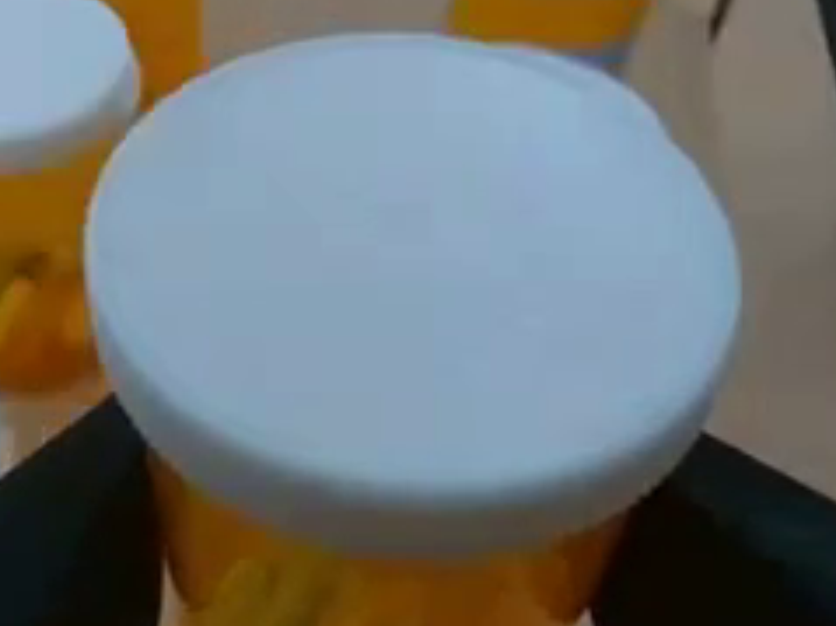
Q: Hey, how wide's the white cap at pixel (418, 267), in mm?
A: 44 mm
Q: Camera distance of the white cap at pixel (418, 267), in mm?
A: 78 mm
